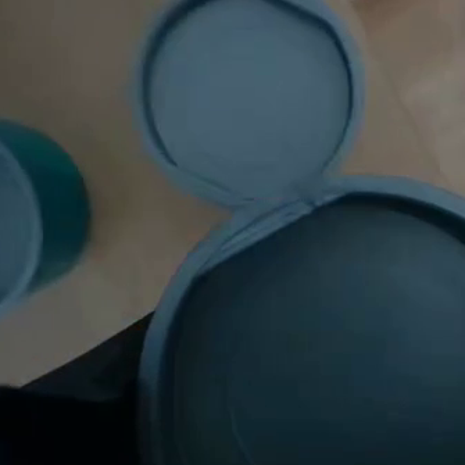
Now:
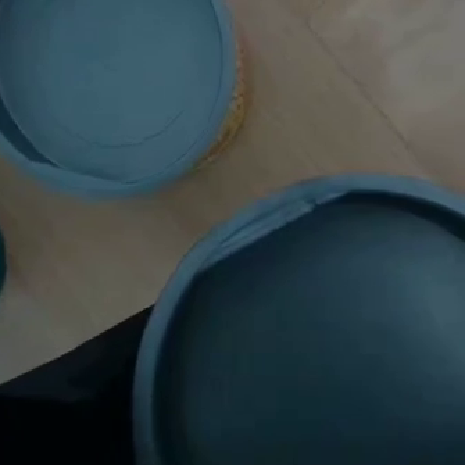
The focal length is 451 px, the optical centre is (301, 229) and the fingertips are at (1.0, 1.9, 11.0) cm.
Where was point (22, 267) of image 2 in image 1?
[106, 241]
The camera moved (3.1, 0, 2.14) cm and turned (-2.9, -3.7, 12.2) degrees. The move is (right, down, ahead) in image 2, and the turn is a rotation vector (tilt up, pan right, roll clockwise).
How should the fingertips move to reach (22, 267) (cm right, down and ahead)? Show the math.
Same point in image 1: (106, 241)
Lens distortion: small
With the camera's turn undone = (106, 241) rotated by (2.9, 3.7, -12.2) degrees = (144, 255)
Disparity in x = 144 - 22 = 122 px
Pixels from centre = 144 - 301 = -157 px
Depth = (focal length × move right - pixels from centre × move ahead) / disparity = (451 × 3.1 - (-157) × 2.14) / 122 = (1398.1 - (-335.98)) / 122 = 1734.08 / 122 = 14.2 cm
Right of the camera = (x - centre x) × depth / focal length = (22 - 301) × 14.2 / 451 = -8.8 cm
Down from the camera = (y - centre y) × depth / focal length = (267 - 229) × 14.2 / 451 = 1.2 cm
Offset = (right, down, depth) - fingertips = (-8.8, 1.2, 14.2) - (1.0, 1.9, 11.0) = (-9.8, -0.7, 3.2) cm
Between the fingers? no
